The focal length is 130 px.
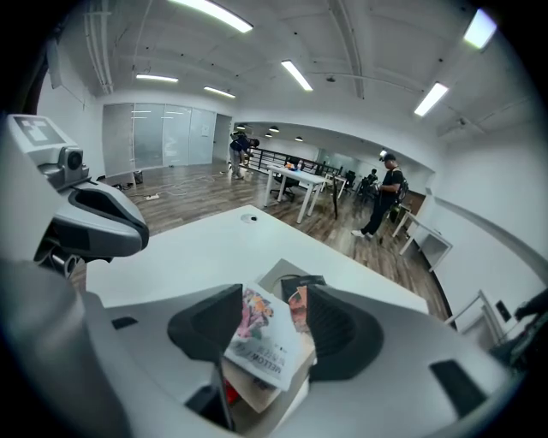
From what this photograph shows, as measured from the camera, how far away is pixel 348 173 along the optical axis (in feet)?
15.458

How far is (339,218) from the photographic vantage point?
262.7cm

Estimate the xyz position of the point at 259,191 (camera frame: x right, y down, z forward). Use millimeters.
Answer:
(-385, -758, 3102)

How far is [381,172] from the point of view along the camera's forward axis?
13.162 feet

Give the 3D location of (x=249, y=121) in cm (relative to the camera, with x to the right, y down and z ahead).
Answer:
(-108.8, -420.7, 456.6)

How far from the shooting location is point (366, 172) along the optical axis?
437.2 centimetres

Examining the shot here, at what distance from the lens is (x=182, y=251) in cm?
26.8

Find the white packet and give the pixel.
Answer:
[261, 343]

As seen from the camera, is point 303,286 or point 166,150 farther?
point 166,150

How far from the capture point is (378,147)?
363.8 cm

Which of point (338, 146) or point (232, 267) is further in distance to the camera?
point (338, 146)

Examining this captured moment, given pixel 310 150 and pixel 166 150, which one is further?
pixel 310 150

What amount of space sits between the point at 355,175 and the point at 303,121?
295.6 cm

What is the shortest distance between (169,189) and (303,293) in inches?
122.46

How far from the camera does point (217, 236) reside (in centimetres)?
34.5

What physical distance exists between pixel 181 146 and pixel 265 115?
3.358 m

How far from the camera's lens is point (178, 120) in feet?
10.502

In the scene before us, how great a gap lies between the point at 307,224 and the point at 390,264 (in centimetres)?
149.1
